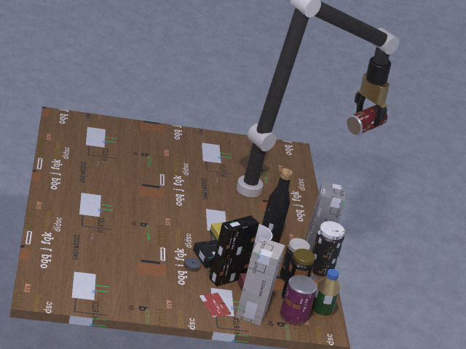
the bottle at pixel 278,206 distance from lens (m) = 3.20
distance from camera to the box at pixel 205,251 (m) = 3.15
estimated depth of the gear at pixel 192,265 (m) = 3.11
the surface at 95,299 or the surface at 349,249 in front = surface at 95,299
